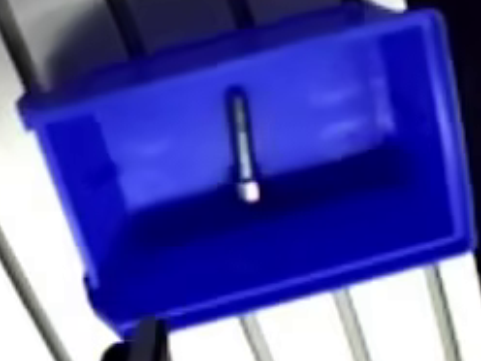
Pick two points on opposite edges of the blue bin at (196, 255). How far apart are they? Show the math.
Physical size ≈ 17.0 cm
Edge pixels: (68, 217), (459, 114)
Apparent size = √((459 - 68)² + (217 - 114)²) = 404 px
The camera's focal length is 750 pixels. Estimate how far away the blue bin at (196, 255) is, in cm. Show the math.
Depth = focal length · physical size / apparent size = 750 · 17.0 / 404 = 31.6 cm
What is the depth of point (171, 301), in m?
0.312
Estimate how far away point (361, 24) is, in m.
0.267
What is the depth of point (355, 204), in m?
0.346
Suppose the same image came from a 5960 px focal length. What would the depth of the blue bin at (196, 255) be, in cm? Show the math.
Depth = focal length · physical size / apparent size = 5960 · 17.0 / 404 = 250.8 cm
